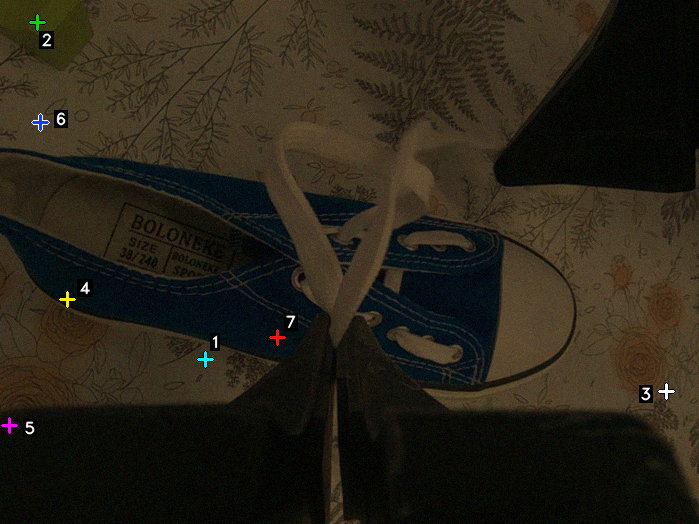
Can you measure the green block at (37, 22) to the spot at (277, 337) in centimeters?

16.5 cm

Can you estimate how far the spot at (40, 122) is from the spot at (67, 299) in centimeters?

10.0 cm

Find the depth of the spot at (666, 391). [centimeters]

28.7 cm

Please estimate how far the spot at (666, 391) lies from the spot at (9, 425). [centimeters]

34.3 cm

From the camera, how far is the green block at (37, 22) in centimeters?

19.4 cm

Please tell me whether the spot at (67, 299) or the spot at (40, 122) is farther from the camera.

the spot at (40, 122)

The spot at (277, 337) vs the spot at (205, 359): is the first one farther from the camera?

no

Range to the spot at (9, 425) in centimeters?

3.3 cm

